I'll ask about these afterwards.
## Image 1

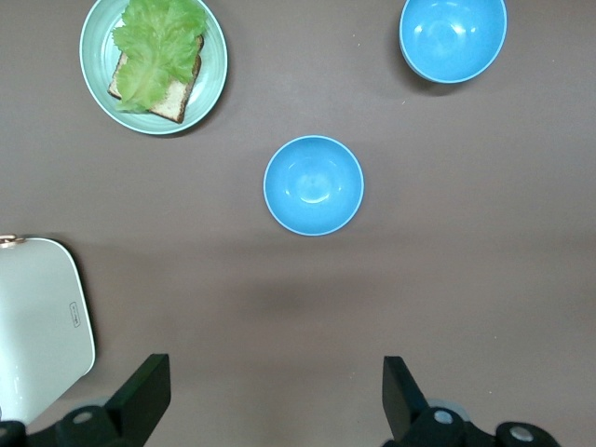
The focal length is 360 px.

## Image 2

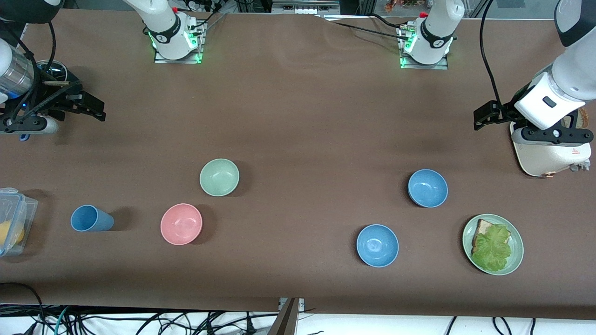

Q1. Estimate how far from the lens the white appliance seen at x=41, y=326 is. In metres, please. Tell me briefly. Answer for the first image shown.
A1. I'd estimate 0.460m.

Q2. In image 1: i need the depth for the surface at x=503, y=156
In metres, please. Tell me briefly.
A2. Roughly 0.525m from the viewpoint.

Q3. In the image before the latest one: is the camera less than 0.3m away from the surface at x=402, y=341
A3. No.

